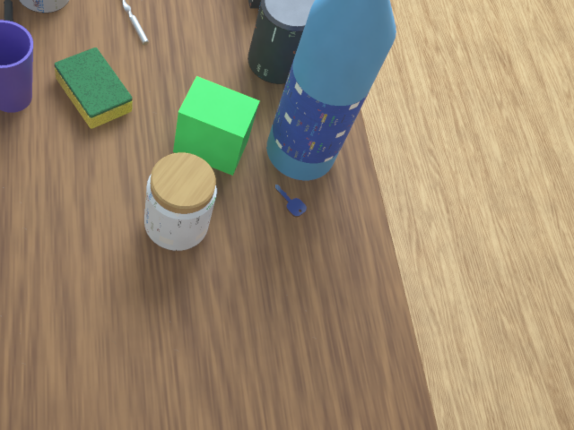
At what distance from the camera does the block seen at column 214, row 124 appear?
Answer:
80.8 cm
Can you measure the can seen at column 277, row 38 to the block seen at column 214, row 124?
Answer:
15.0 cm
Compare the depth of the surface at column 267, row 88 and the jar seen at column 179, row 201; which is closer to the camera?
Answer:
the jar seen at column 179, row 201
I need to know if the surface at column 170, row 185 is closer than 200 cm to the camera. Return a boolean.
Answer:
true
